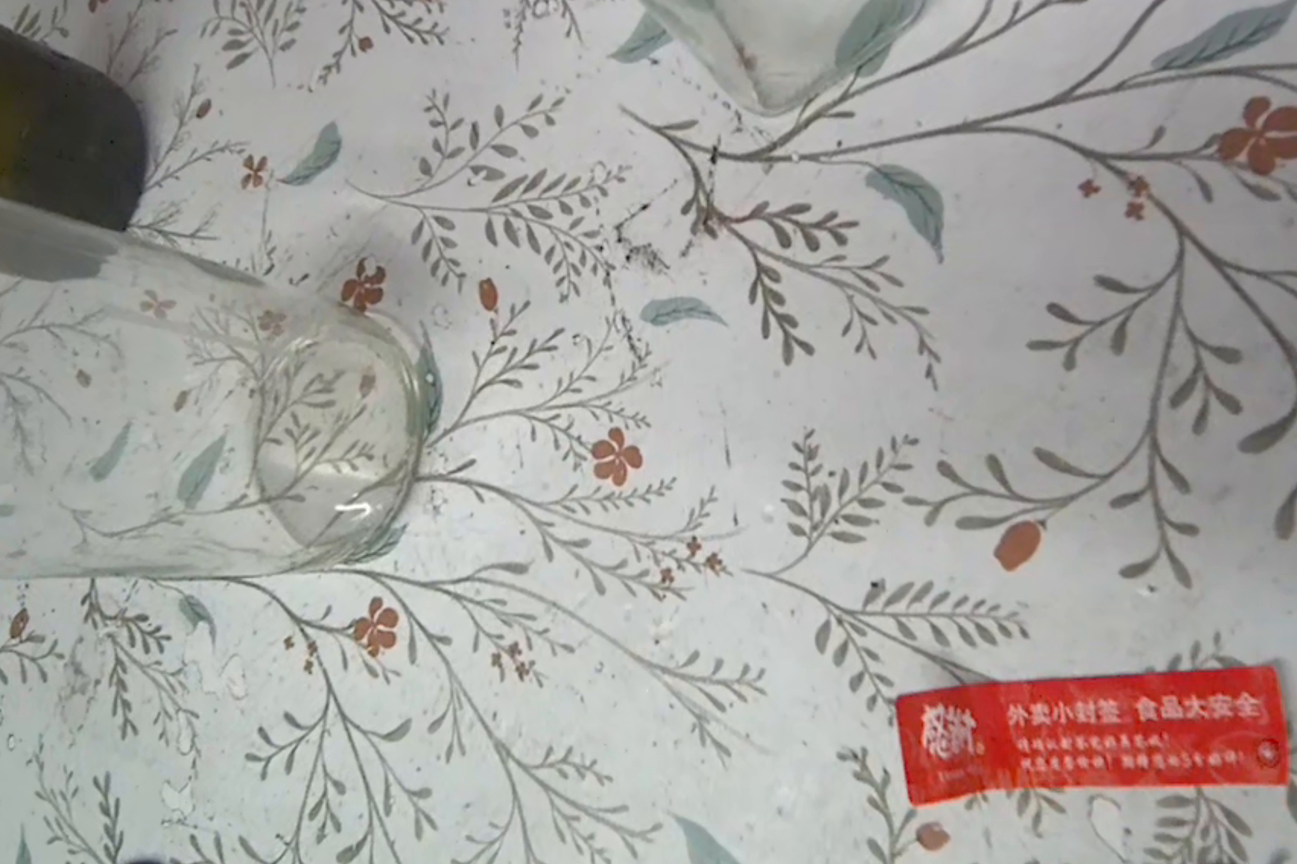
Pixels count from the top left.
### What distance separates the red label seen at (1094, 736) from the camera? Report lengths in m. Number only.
0.212

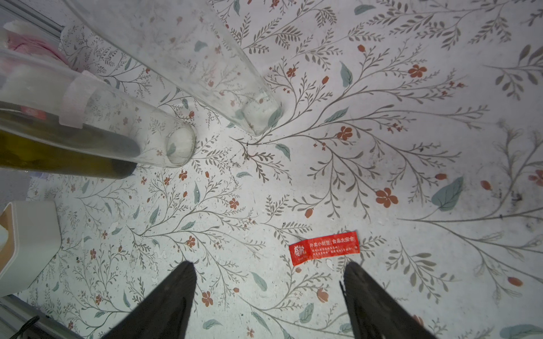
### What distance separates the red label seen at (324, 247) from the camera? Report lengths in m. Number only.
0.212

